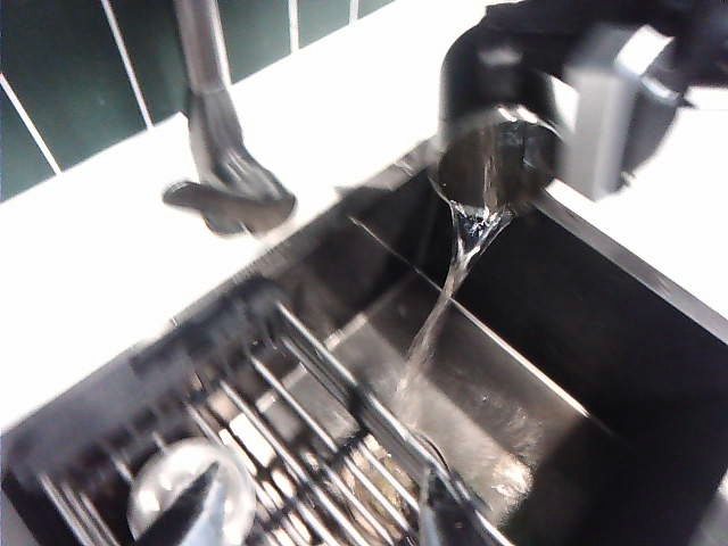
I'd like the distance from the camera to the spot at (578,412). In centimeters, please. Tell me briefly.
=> It's roughly 59.1 cm from the lens.
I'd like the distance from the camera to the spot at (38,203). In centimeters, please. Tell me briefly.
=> It's roughly 38.0 cm from the lens.
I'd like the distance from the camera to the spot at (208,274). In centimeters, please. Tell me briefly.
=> It's roughly 41.7 cm from the lens.
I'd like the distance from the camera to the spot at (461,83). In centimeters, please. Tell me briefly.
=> It's roughly 31.0 cm from the lens.
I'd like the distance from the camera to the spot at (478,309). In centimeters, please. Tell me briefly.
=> It's roughly 63.4 cm from the lens.
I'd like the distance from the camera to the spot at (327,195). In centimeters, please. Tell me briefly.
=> It's roughly 47.4 cm from the lens.
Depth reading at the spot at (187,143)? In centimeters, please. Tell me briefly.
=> Around 43.7 cm.
